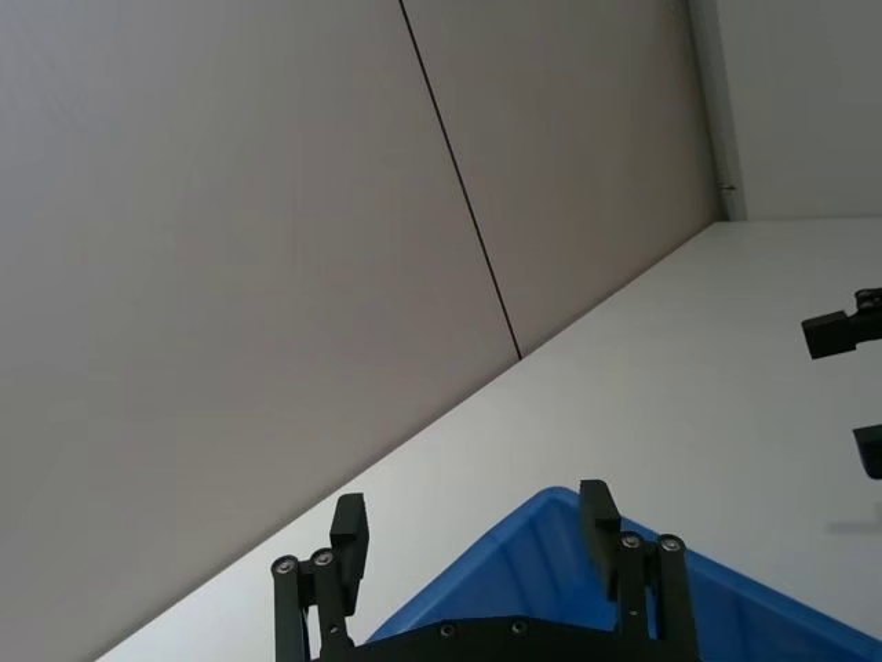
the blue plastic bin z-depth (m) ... 0.315
